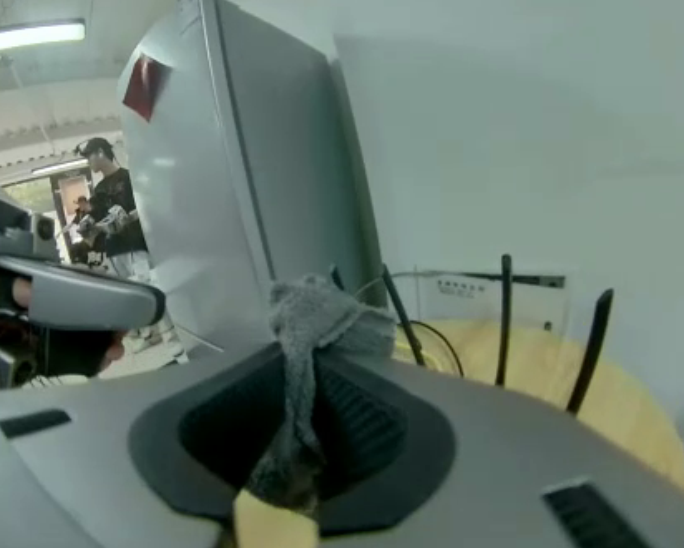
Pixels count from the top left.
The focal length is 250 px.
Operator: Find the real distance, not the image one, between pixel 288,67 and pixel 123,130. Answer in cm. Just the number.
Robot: 56.2
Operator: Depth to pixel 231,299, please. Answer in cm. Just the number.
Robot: 51.7
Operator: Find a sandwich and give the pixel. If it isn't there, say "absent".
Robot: absent
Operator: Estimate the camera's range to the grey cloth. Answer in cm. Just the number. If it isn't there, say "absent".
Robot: 10.6
